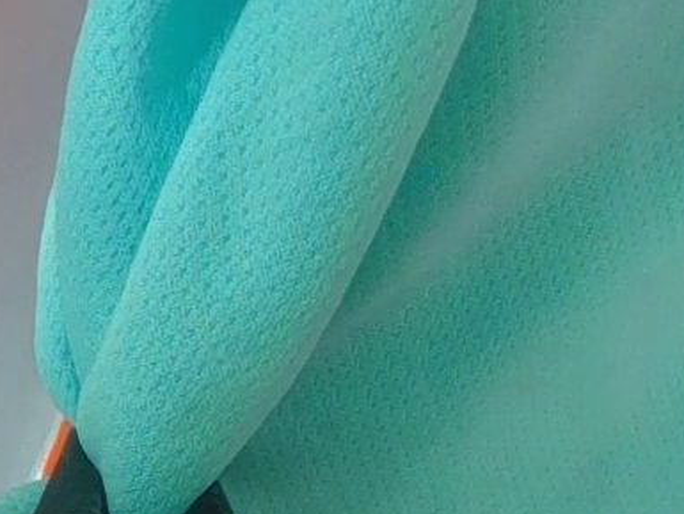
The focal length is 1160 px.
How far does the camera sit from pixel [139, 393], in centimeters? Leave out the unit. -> 10.8
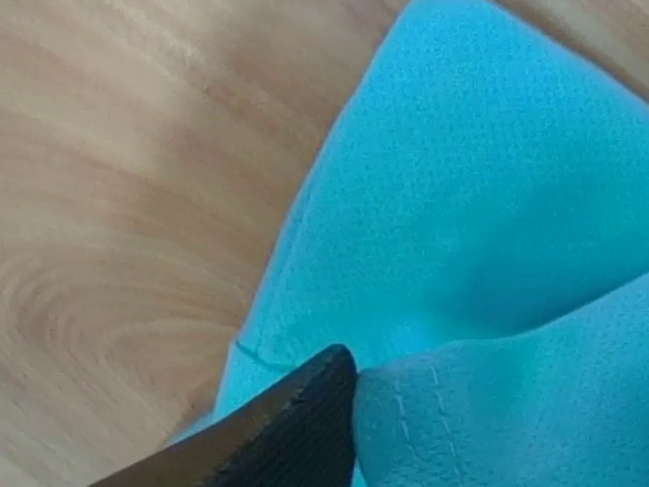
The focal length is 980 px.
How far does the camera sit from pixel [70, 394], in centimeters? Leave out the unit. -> 23.3
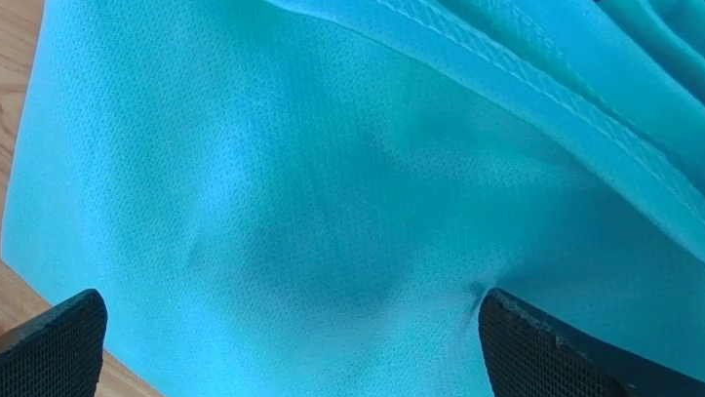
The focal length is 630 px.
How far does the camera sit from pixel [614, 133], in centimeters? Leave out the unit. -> 13.9
